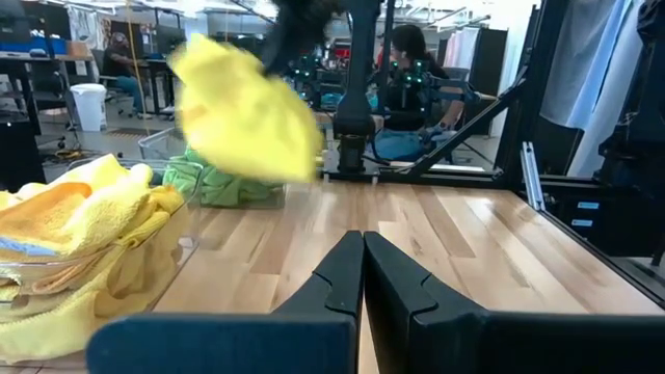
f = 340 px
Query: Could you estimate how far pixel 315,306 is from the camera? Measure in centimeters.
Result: ~6.1 centimeters
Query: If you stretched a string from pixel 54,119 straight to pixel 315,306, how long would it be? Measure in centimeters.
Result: ~614.9 centimeters
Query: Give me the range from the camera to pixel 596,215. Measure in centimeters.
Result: ~76.7 centimeters
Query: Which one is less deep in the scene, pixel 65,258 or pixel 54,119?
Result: pixel 65,258
